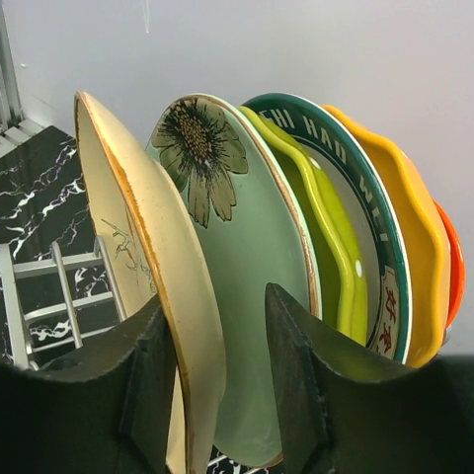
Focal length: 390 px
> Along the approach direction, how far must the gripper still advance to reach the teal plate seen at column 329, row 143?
7.2 cm
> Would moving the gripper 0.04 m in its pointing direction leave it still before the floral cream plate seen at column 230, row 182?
Yes
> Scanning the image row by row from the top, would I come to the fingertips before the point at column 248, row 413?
Yes
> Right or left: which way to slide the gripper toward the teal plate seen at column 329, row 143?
Right
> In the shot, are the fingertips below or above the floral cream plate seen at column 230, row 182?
Below
